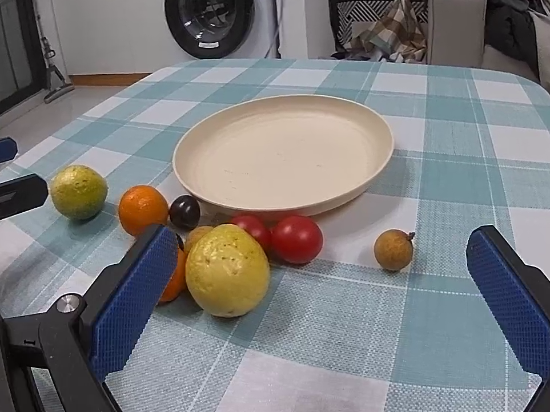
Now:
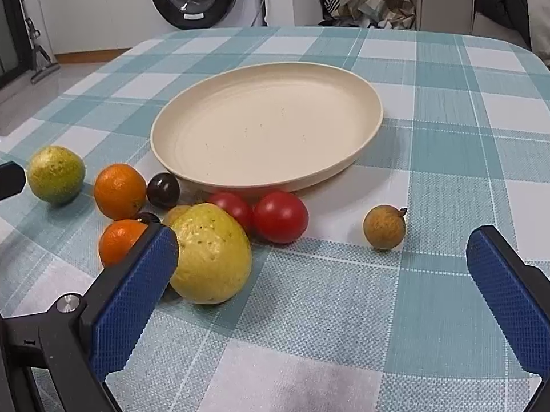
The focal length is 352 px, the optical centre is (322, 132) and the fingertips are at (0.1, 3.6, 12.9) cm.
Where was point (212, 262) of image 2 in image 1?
[234, 276]
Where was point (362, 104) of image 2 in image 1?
[375, 136]
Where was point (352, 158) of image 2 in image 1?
[365, 186]
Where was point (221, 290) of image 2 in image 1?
[240, 304]
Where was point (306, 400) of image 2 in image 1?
[317, 406]
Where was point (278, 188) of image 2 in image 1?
[296, 212]
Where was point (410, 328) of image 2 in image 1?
[416, 342]
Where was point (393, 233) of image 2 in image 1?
[402, 255]
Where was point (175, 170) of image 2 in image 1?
[197, 193]
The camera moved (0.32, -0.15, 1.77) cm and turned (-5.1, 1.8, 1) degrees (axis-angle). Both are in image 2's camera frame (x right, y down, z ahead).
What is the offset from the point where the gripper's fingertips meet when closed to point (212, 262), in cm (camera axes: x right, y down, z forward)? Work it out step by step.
Same point in image 1: (234, 276)
Lens distortion: too large to triangulate
Depth ≈ 15.6 cm
Right of the camera ≈ -5.4 cm
Down from the camera ≈ 6.3 cm
Offset = (right, down, depth) - fingertips = (-5.4, 6.3, 15.6) - (0.1, 3.6, 12.9) = (-5.5, 2.7, 2.7) cm
Is that point where the fingertips would close? no
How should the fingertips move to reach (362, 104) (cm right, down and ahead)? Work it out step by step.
Same point in image 1: (375, 136)
Lens distortion: small
Without the rotation = (375, 136) rotated by (5.1, -1.8, -1) degrees = (364, 104)
Parallax in x = 364 - 362 = 2 px, too small to triangulate
Depth ≈ 32.9 cm
Right of the camera = (x - centre x) × depth / focal length = (362 - 322) × 32.9 / 352 = 3.7 cm
Down from the camera = (y - centre y) × depth / focal length = (104 - 132) × 32.9 / 352 = -2.6 cm
Offset = (right, down, depth) - fingertips = (3.7, -2.6, 32.9) - (0.1, 3.6, 12.9) = (3.6, -6.2, 20.0) cm
Is that point where the fingertips would close? no
